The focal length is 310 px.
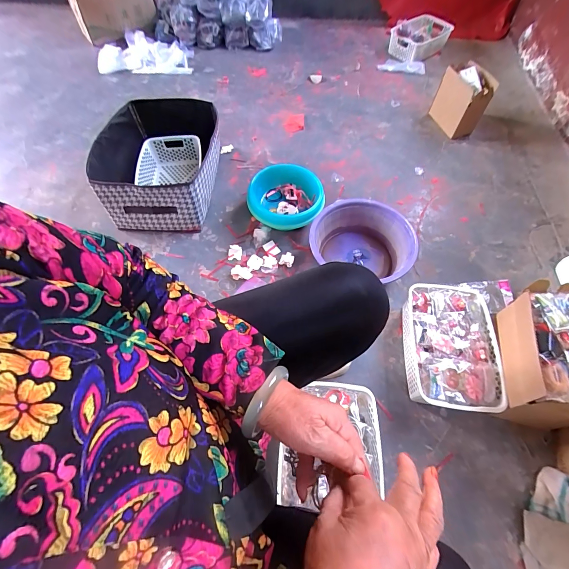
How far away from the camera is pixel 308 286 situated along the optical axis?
15.04 inches

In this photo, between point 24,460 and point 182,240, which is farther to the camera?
point 182,240

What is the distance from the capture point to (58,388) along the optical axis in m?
0.161

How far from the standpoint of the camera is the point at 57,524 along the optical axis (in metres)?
0.137

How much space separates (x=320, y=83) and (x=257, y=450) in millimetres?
1542

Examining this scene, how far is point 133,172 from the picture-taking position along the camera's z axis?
3.822ft

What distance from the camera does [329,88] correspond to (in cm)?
142.2

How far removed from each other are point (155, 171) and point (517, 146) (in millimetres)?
1402

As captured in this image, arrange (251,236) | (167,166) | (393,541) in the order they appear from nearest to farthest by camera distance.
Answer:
(393,541)
(251,236)
(167,166)

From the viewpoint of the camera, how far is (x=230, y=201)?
1.062 m

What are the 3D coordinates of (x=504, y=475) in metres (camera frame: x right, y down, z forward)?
(0.486, 0.421, 0.679)

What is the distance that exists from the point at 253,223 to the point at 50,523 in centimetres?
93.1

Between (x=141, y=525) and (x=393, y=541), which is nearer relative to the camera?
(x=141, y=525)

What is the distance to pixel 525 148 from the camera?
1.183 meters

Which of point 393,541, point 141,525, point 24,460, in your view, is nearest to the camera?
point 24,460

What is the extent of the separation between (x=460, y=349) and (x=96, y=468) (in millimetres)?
751

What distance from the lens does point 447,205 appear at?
1.057m

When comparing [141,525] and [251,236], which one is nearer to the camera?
[141,525]

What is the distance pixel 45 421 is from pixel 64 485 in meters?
0.031

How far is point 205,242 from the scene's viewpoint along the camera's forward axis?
3.240 feet

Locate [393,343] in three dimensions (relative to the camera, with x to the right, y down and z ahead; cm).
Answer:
(29.1, 15.6, 82.0)

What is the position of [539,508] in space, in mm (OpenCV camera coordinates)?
(531, 466, 640)

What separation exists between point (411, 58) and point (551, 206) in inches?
35.67
